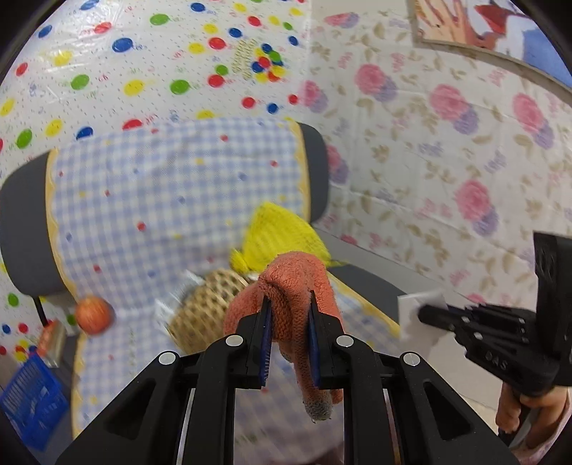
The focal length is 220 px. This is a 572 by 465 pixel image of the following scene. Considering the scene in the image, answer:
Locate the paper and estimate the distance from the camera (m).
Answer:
[410, 325], 0.182 m

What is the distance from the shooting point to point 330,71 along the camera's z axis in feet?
1.93

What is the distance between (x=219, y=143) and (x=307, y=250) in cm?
27.9

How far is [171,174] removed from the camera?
34.7 centimetres

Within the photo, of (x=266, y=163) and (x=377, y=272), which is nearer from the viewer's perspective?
(x=266, y=163)

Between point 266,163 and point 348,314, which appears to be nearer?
point 348,314

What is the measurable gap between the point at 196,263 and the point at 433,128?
683 millimetres

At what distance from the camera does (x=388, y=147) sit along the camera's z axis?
0.56 meters

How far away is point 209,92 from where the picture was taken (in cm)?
46.1

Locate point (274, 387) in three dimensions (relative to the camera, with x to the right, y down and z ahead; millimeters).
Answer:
(-18, 189, 247)

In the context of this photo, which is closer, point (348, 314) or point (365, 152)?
point (348, 314)

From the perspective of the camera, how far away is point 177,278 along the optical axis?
406 millimetres

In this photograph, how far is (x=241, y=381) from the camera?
60 mm

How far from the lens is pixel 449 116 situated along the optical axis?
397 mm

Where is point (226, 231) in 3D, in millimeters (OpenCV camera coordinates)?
(-125, -26, 439)

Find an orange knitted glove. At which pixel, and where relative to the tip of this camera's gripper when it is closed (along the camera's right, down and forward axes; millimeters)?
(296,286), offset (4, -15, -28)

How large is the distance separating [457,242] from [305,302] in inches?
24.15

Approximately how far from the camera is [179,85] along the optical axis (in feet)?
1.30

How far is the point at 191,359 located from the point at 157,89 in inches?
22.67

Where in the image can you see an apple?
[93, 315]

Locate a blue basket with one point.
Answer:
(32, 400)
